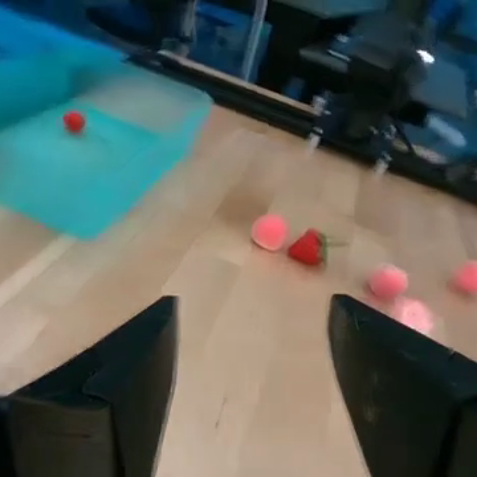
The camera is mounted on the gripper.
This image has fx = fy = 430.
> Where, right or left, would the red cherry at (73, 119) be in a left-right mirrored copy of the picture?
right
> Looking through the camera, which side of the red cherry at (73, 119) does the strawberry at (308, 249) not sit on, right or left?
left
